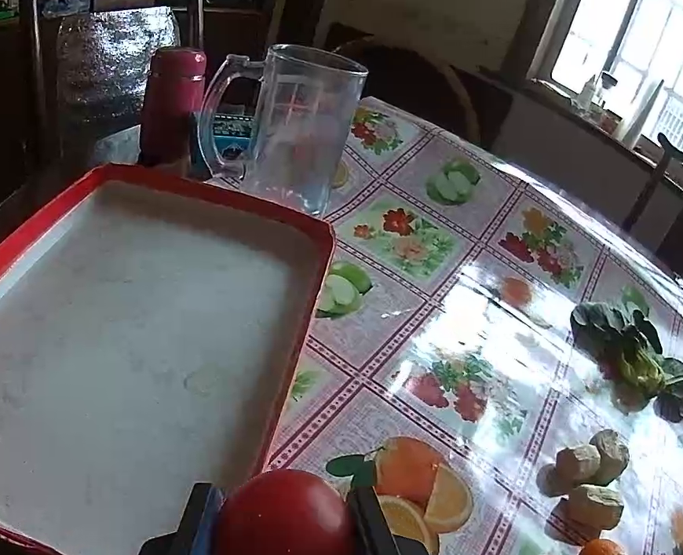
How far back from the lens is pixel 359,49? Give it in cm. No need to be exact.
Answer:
179 centimeters
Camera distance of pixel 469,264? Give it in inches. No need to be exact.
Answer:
18 inches
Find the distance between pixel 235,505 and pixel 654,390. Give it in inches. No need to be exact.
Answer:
17 inches
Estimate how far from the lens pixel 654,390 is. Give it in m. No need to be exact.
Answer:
0.38 meters
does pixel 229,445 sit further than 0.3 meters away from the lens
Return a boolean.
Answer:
false
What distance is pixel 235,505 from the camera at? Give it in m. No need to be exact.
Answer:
0.10 meters
